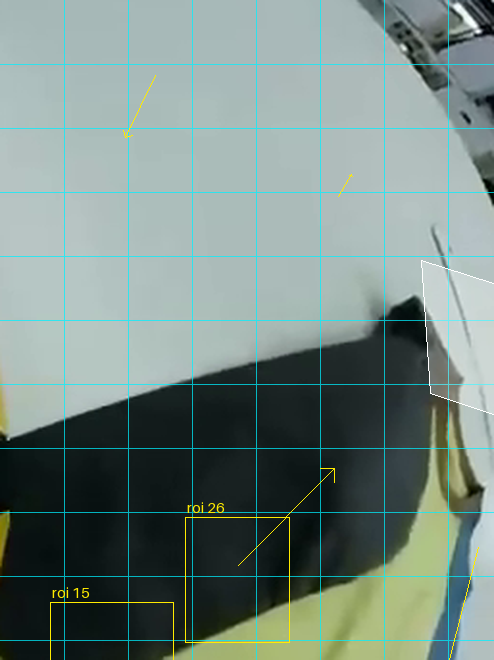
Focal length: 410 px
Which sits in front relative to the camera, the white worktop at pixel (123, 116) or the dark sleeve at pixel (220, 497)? dark sleeve
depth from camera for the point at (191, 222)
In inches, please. 7.3
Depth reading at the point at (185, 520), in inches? 5.2
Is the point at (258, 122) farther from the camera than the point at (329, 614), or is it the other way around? point at (258, 122)
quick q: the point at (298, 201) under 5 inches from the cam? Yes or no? no
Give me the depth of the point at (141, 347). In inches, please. 6.0
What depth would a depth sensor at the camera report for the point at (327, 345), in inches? 9.0
